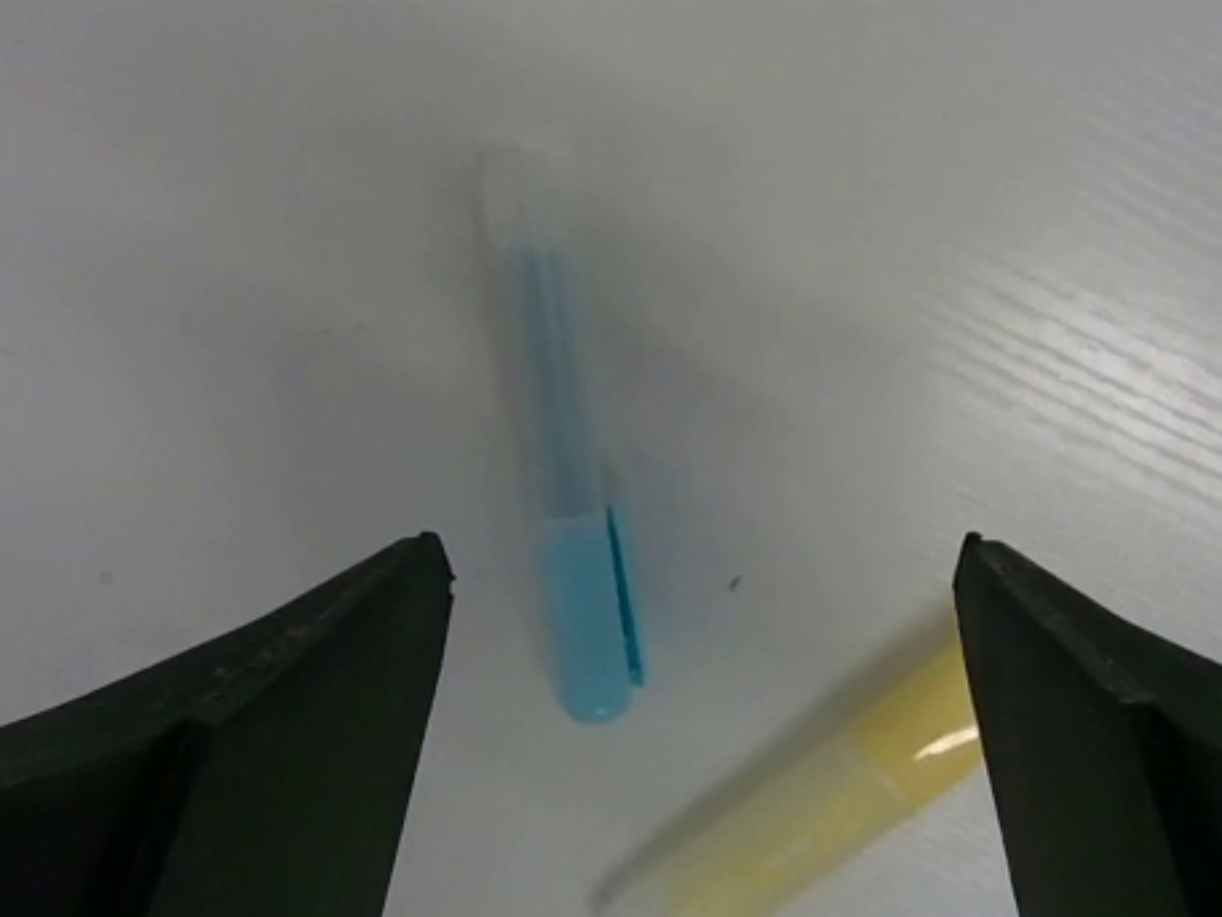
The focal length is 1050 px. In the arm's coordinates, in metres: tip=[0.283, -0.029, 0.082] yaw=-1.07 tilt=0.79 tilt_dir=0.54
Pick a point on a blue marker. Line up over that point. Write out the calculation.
Blue marker: pixel (584, 565)
Where the gripper would land: (727, 491)
Offset right in the image ≈ -0.030 m
Offset up in the image ≈ -0.015 m
Image right, in the arm's axes = (cos(yaw), sin(yaw)) = (cos(-1.07), sin(-1.07)) = (0.480, -0.877)
Image up, in the arm's axes = (-sin(yaw), cos(yaw)) = (0.877, 0.480)
Move = offset right · image right + offset up · image up = -0.030 · (0.480, -0.877) + (-0.015) · (0.877, 0.480) = (-0.028, 0.019) m
Target = tip + move = (0.283, -0.029) + (-0.028, 0.019) = (0.255, -0.010) m
Length of the move = √((-0.028)² + 0.019²) = 0.034 m
Lined up already (within 0.02 m)? 0.034 ≥ 0.02, so no
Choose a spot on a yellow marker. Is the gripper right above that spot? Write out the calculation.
Yellow marker: pixel (910, 747)
Where the gripper would land: (727, 491)
Offset right in the image ≈ 0.038 m
Offset up in the image ≈ -0.052 m
Image right, in the arm's axes = (cos(yaw), sin(yaw)) = (cos(-1.07), sin(-1.07)) = (0.480, -0.877)
Image up, in the arm's axes = (-sin(yaw), cos(yaw)) = (0.877, 0.480)
Move = offset right · image right + offset up · image up = 0.038 · (0.480, -0.877) + (-0.052) · (0.877, 0.480) = (-0.027, -0.058) m
Target = tip + move = (0.283, -0.029) + (-0.027, -0.058) = (0.256, -0.087) m
Length of the move = √((-0.027)² + (-0.058)²) = 0.064 m
Lined up (within 0.02 m)? 0.064 ≥ 0.02, so no
